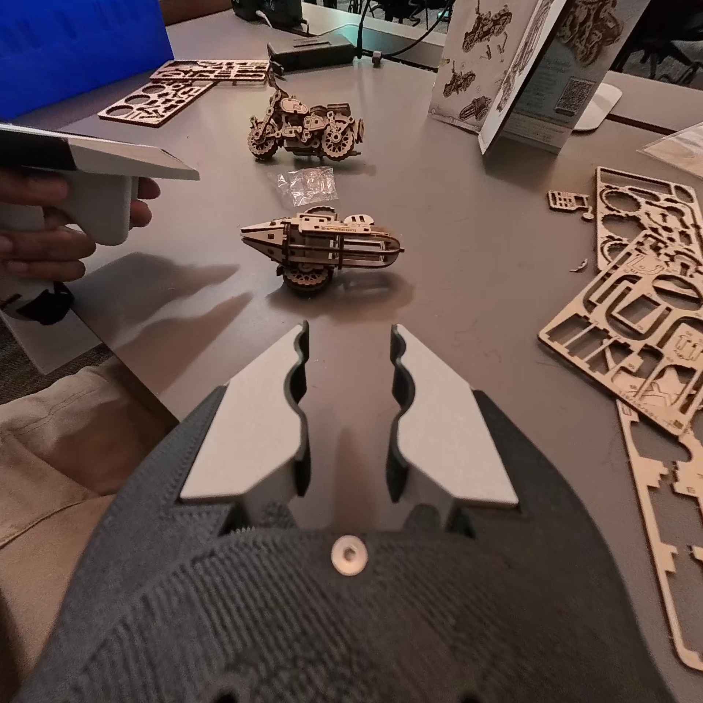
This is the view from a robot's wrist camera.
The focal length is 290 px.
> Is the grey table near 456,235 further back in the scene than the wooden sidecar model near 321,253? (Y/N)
Y
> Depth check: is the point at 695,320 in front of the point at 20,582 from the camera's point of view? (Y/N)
N
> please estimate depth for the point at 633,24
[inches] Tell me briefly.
Its depth is about 10.4 inches.
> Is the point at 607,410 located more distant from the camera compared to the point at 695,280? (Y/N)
N
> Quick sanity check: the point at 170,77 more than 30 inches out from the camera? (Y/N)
N
